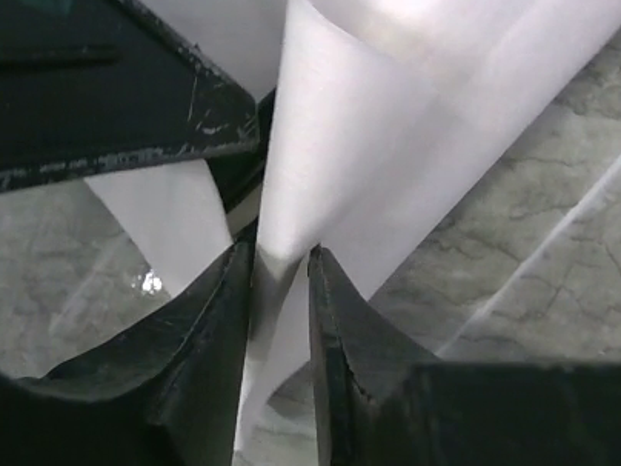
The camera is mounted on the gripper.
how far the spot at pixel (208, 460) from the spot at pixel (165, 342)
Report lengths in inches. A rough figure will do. Around 1 inch.
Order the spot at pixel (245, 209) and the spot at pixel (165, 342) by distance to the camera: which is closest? The spot at pixel (165, 342).
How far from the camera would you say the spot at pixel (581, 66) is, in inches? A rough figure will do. That's 6 inches.
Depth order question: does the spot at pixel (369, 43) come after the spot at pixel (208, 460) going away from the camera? yes
